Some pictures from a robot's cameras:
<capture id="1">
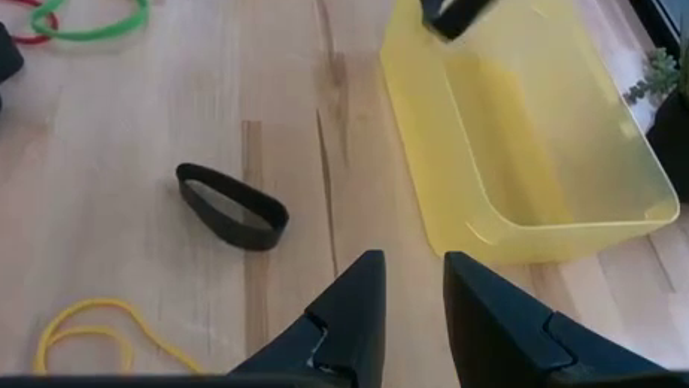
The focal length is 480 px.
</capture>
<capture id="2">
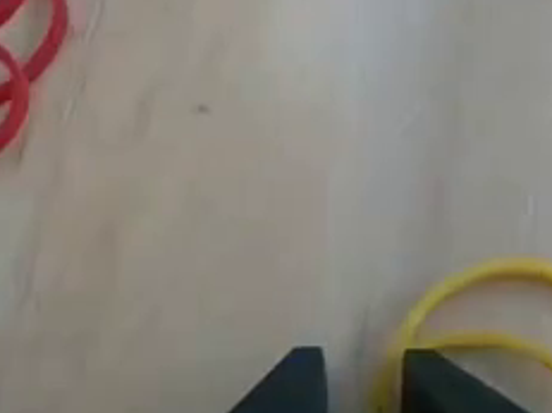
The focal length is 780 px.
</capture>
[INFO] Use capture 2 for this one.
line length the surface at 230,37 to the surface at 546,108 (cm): 6
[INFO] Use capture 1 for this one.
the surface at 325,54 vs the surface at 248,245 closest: surface at 248,245
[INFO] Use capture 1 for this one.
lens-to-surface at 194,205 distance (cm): 23
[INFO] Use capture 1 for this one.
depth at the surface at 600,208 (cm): 28
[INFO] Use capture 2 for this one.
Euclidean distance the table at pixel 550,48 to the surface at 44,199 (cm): 9
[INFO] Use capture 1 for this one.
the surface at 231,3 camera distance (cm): 32
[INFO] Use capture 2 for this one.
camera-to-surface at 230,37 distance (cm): 14
